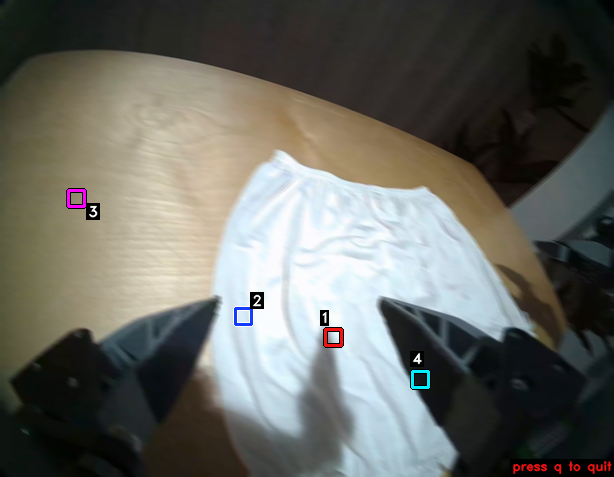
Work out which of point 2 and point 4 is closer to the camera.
Point 4.
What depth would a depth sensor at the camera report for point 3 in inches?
Around 5.8 in.
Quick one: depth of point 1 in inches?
Around 6.8 in.
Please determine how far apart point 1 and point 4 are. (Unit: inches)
Around 4.2 in.
